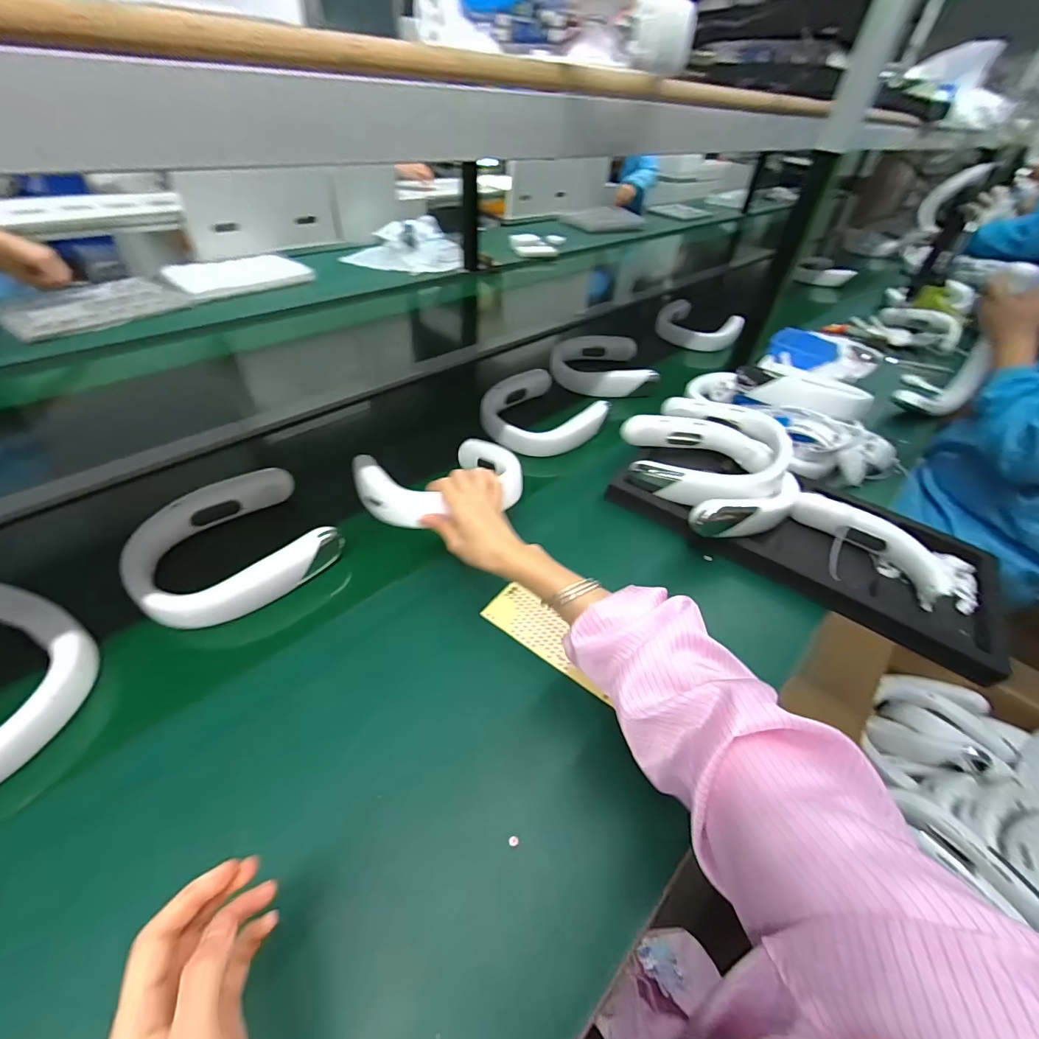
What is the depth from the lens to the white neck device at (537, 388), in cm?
81.6
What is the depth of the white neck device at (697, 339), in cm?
118.0
